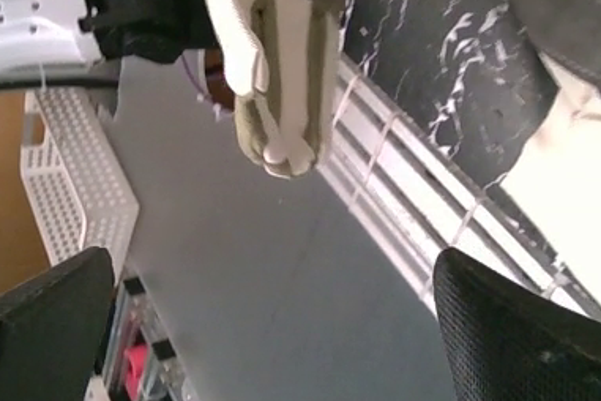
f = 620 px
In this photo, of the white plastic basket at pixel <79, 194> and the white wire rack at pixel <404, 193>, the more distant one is the white plastic basket.
